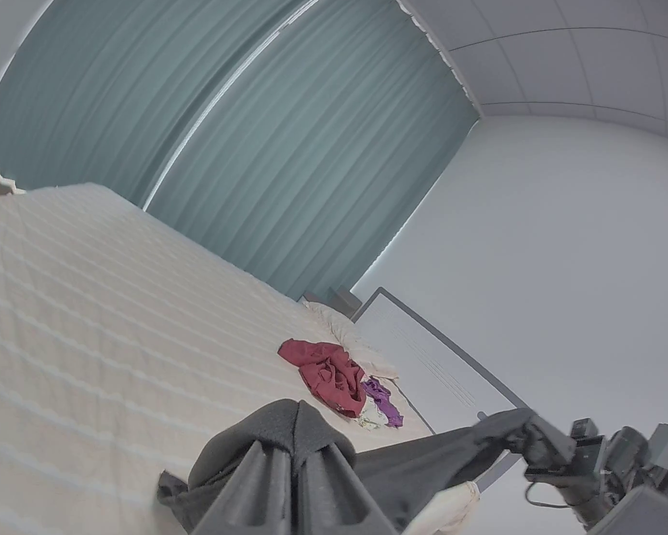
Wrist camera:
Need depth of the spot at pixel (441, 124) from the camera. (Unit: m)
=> Estimated at 2.121 meters.
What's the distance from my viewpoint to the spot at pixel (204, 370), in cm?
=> I'd say 49.2 centimeters.
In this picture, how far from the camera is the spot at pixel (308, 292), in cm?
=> The camera is 213.9 centimeters from the spot at pixel (308, 292).
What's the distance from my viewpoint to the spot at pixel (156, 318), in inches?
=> The depth is 20.4 inches.
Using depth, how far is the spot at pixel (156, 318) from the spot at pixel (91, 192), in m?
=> I get 0.883 meters.
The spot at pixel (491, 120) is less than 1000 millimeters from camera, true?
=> no
